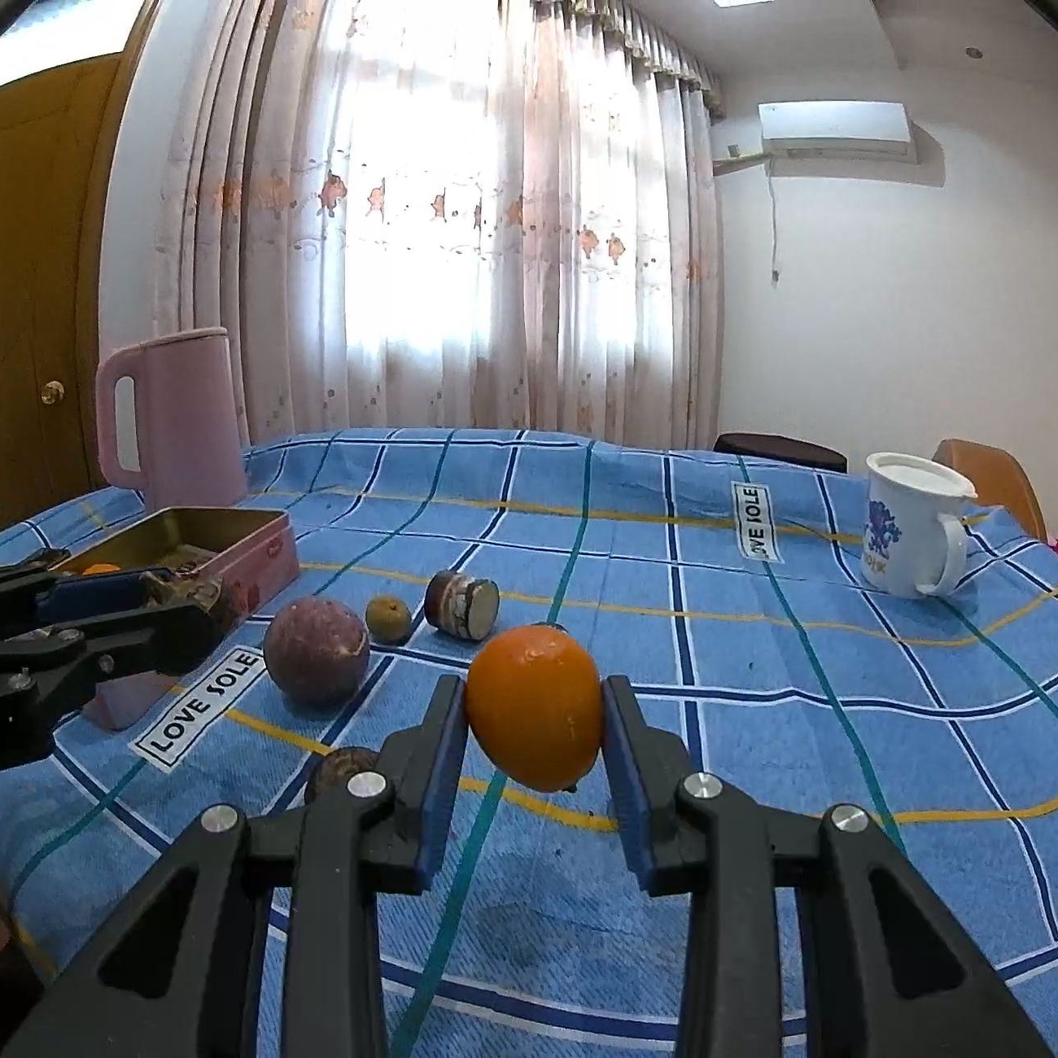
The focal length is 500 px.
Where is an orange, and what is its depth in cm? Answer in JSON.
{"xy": [534, 706], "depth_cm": 10.7}
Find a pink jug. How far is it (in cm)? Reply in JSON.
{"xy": [186, 420], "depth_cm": 44.8}
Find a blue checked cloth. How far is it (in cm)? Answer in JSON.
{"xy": [566, 953], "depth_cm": 11.0}
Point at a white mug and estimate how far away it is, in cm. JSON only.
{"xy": [914, 538], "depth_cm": 29.0}
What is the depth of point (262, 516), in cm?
33.8
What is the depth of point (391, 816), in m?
0.074
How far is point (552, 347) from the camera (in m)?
1.568
